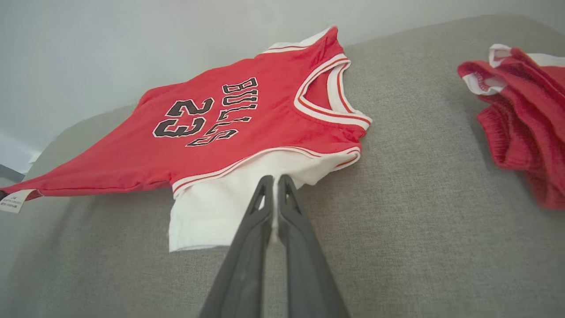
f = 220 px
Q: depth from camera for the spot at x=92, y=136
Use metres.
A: That's 0.418 metres.
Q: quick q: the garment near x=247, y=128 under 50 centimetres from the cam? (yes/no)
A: yes
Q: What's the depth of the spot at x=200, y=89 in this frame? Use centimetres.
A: That's 37.7 centimetres.
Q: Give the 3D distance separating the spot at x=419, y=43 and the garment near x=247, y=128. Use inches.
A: I get 11.2 inches.
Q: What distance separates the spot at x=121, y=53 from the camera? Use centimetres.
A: The spot at x=121, y=53 sits about 54.1 centimetres away.
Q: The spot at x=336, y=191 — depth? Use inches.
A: Roughly 8.5 inches.
